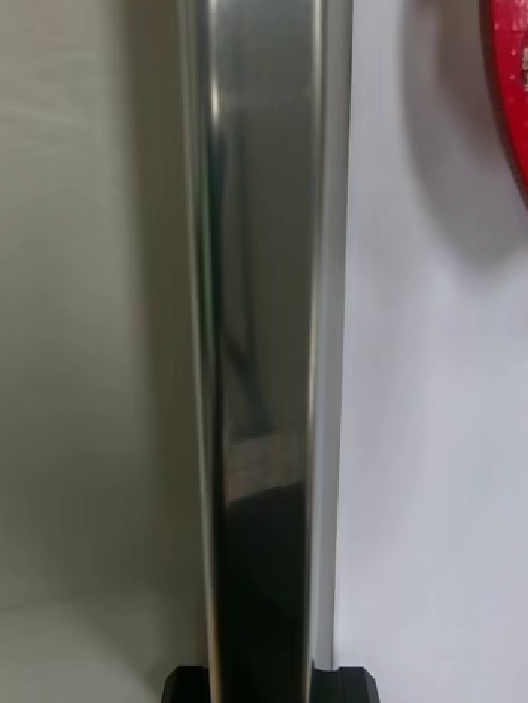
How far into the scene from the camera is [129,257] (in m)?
0.086

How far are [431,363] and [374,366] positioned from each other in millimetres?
12

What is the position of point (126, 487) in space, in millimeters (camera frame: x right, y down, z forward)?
(-22, 22, 95)

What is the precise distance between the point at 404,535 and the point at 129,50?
3.89 inches

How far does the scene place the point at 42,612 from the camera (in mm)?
97

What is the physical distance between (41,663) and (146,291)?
6.8cm

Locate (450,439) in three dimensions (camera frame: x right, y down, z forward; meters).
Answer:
(0.037, 0.018, 0.117)

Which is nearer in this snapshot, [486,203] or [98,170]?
[98,170]

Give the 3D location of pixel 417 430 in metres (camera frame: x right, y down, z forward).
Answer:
(0.030, 0.015, 0.113)

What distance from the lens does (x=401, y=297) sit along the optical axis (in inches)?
4.10

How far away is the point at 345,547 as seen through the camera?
11.6 cm

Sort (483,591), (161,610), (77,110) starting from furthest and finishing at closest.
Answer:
1. (483,591)
2. (161,610)
3. (77,110)

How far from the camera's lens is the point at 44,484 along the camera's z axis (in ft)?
0.300

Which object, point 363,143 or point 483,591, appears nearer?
point 363,143

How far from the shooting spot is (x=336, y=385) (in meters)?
0.105

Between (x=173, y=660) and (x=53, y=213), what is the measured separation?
0.080 metres

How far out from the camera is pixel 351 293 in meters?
0.101

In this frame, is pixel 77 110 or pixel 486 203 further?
pixel 486 203

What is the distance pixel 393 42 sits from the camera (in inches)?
3.61

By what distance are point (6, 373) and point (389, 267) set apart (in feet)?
0.207

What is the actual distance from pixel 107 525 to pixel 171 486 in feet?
0.040

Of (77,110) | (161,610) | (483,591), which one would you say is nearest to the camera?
(77,110)

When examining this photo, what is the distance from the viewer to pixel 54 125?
79 mm
